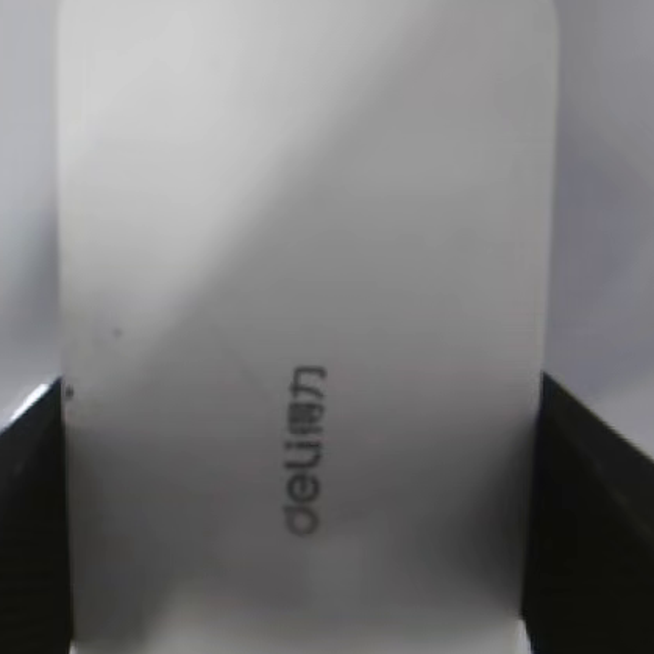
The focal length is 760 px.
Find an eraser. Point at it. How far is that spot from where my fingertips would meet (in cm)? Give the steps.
Where the fingertips would meet: pixel (298, 416), depth ~ 12.1 cm
Eraser: pixel (303, 284), depth ~ 9.4 cm
Forward = object depth - fingertip depth = 9.4 - 12.1 = -2.7 cm
Right of the fingertips ~ 0.1 cm
Down from the fingertips ~ -2.2 cm
Straight-line distance = sqrt(forward**2 + right**2 + down**2) = sqrt((-2.7)**2 + 0.1**2 + (-2.2)**2) = 3.5 cm
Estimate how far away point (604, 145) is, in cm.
13.1
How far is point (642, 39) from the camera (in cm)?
12.8
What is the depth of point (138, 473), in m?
0.10
